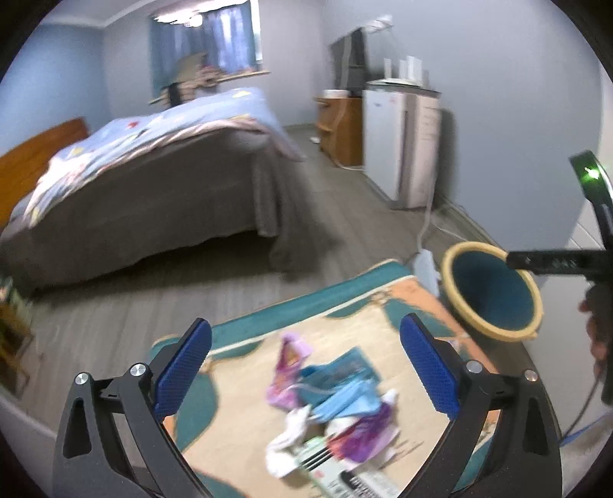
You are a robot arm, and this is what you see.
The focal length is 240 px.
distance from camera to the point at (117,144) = 62cm
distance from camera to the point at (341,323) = 37cm
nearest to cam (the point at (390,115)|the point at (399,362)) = The point at (399,362)
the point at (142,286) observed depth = 79cm
